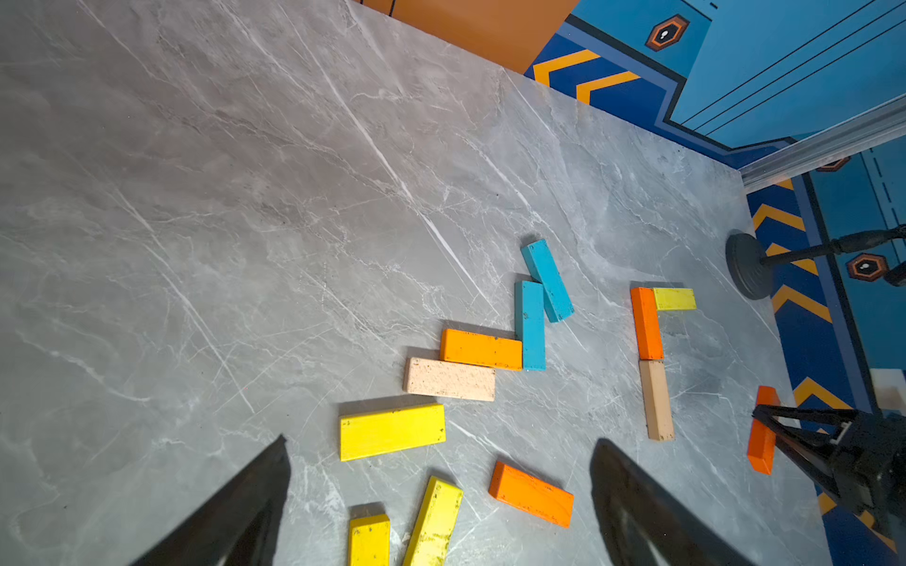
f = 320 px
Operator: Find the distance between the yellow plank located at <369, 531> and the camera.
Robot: 23.8 cm.
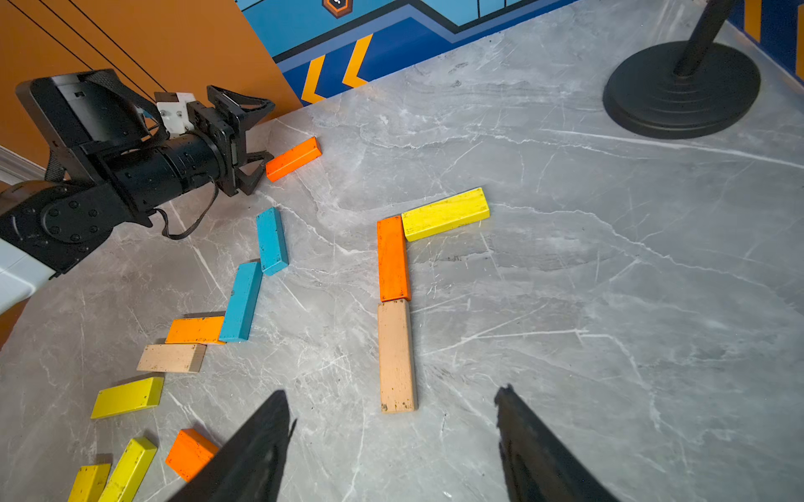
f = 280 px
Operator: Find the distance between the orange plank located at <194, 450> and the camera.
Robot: 27.9 cm.
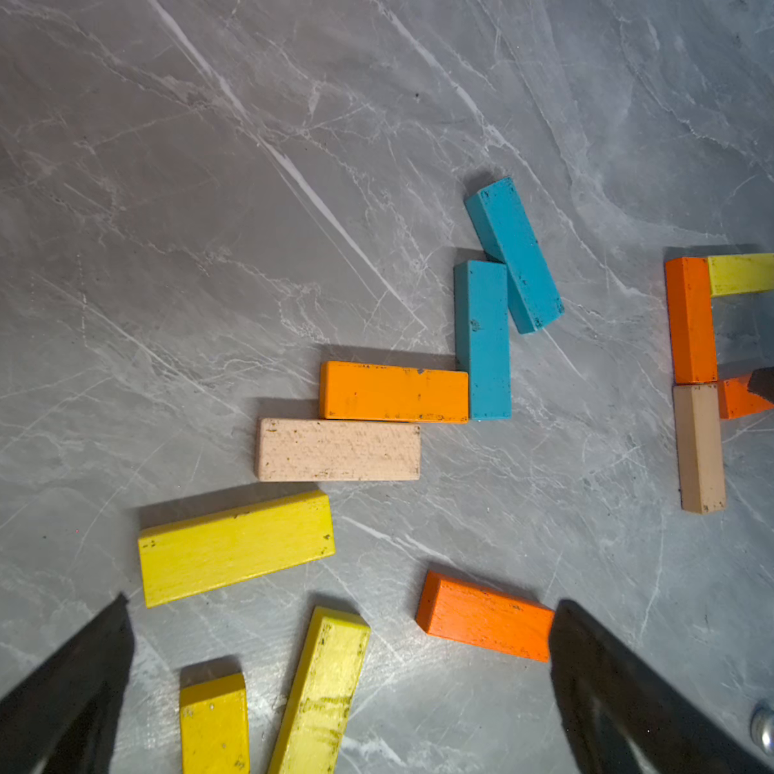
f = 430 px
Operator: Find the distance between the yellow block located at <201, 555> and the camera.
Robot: 19.6 cm.
